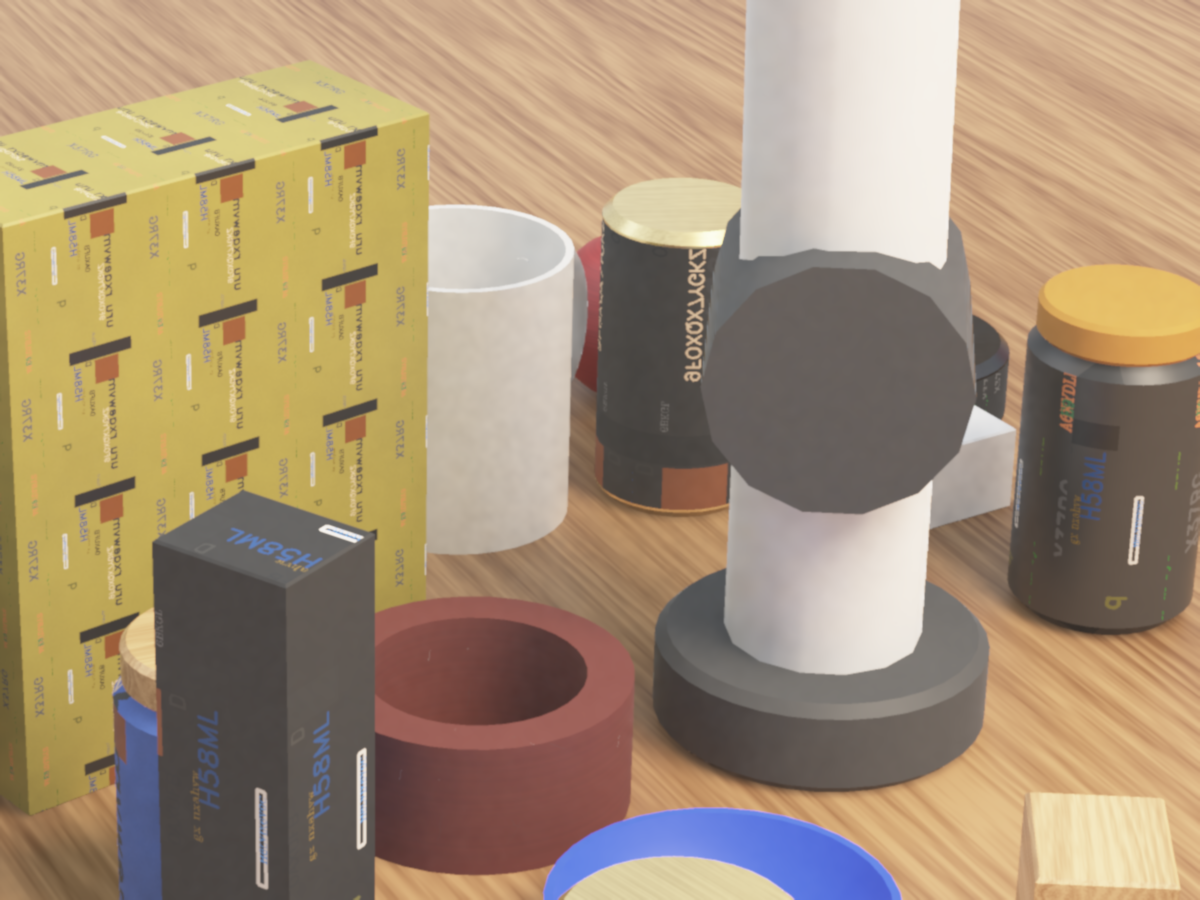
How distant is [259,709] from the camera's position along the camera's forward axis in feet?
3.395

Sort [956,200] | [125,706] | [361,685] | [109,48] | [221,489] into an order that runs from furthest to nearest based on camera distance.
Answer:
[109,48] > [956,200] > [221,489] > [125,706] > [361,685]

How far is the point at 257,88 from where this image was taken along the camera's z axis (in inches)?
50.62

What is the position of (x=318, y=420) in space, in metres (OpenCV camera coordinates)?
(-0.097, -0.010, 1.284)

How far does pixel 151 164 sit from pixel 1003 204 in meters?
0.673

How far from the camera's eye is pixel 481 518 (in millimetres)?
1439

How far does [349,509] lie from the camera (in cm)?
130.9

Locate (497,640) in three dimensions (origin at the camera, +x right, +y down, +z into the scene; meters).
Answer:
(-0.036, 0.067, 1.299)

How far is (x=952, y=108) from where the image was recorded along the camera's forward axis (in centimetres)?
123.5

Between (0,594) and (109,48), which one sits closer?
(0,594)

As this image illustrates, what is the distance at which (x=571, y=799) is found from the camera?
4.048 ft

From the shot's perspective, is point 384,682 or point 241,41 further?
point 241,41

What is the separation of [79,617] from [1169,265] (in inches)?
26.48

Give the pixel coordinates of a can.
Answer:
[659, 346]

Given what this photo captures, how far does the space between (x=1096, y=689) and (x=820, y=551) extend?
14.8cm

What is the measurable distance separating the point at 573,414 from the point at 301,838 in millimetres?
533

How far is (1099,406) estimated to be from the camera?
1.354 meters

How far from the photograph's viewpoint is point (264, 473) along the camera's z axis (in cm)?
127.6
